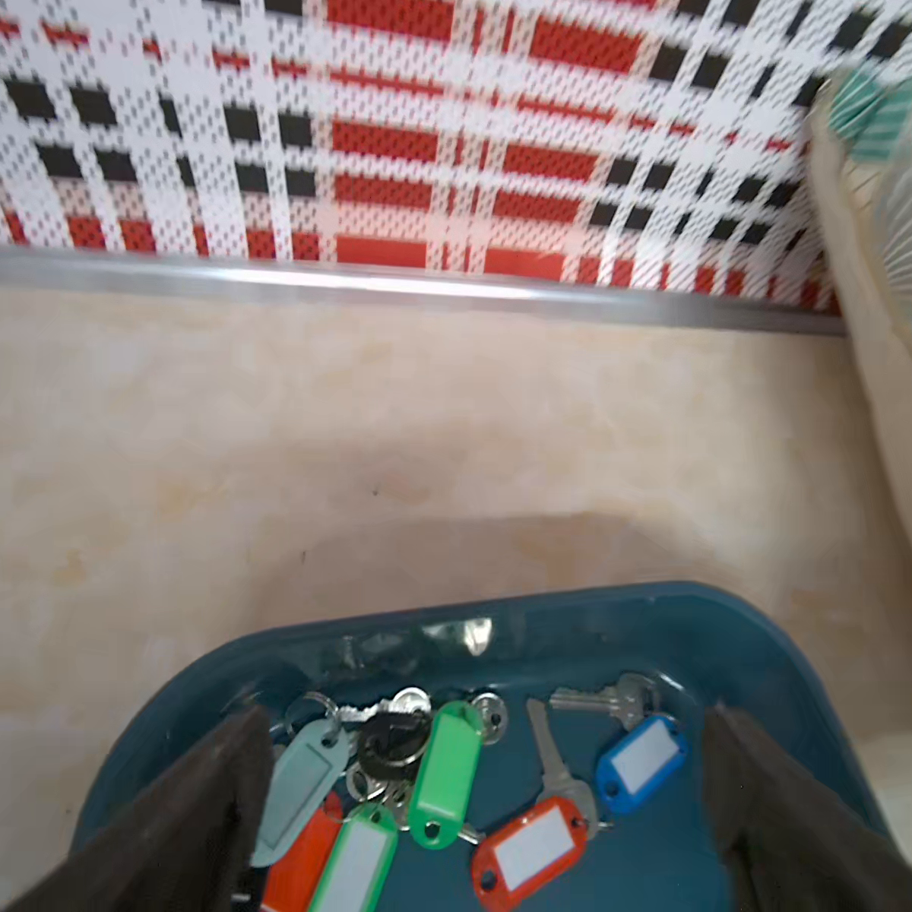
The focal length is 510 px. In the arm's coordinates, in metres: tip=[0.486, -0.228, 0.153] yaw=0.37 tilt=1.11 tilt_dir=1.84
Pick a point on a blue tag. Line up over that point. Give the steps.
Blue tag: at (638, 764)
Where the gripper would land: (413, 798)
Gap right in the picture ≈ 0.097 m
Gap up in the picture ≈ 0.013 m
Picture right, in the arm's axes = (cos(yaw), sin(yaw)) = (cos(0.37), sin(0.37)) = (0.932, 0.362)
Picture up, in the arm's axes = (-sin(yaw), cos(yaw)) = (-0.362, 0.932)
Move = gap right × picture right + gap up × picture up = 0.097 × (0.932, 0.362) + 0.013 × (-0.362, 0.932) = (0.086, 0.047) m
Goal = tip + move = (0.486, -0.228) + (0.086, 0.047) = (0.572, -0.181) m
Distance to move = √(0.086² + 0.047²) = 0.098 m
Already lined up (within 0.02 m)? 0.098 ≥ 0.02, so no
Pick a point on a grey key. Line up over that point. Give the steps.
Grey key: at (628, 701)
Where the gripper would land: (413, 798)
Gap right in the picture ≈ 0.098 m
Gap up in the picture ≈ 0.037 m
Picture right, in the arm's axes = (cos(yaw), sin(yaw)) = (cos(0.37), sin(0.37)) = (0.932, 0.362)
Picture up, in the arm's axes = (-sin(yaw), cos(yaw)) = (-0.362, 0.932)
Move = gap right × picture right + gap up × picture up = 0.098 × (0.932, 0.362) + 0.037 × (-0.362, 0.932) = (0.078, 0.070) m
Goal = tip + move = (0.486, -0.228) + (0.078, 0.070) = (0.564, -0.158) m
Distance to move = √(0.078² + 0.070²) = 0.105 m
Already lined up (within 0.02 m)? 0.105 ≥ 0.02, so no
